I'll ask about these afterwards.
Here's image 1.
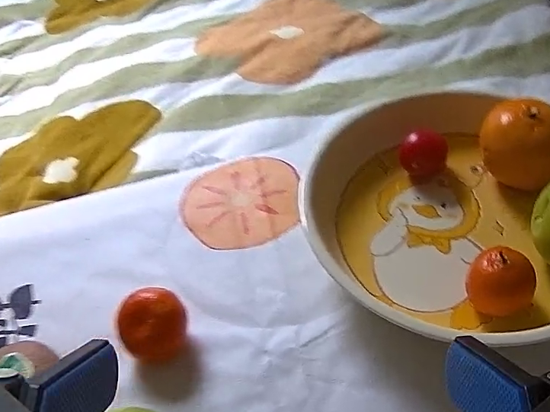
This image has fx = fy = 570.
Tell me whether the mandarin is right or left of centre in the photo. Left.
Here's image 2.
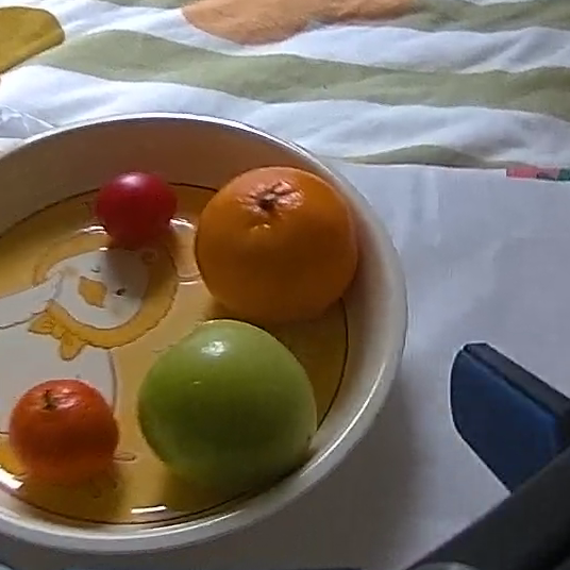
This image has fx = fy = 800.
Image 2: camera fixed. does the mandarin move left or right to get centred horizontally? Right.
